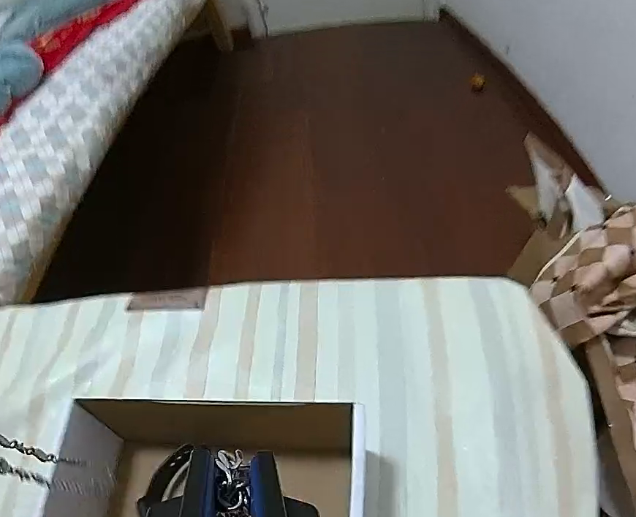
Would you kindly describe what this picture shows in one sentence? A gripper holds some metal chain over an open box on a striped tablecloth, with a dark reddish-brown floor, part of a bed and a white wall beyond.
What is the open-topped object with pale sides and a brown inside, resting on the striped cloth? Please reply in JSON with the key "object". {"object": "box"}
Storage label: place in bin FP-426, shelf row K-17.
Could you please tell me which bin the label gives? The label gives bin FP-426.
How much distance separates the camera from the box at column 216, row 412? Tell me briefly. From the viewpoint of this photo, the box at column 216, row 412 is 23 cm away.
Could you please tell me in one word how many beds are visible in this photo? One
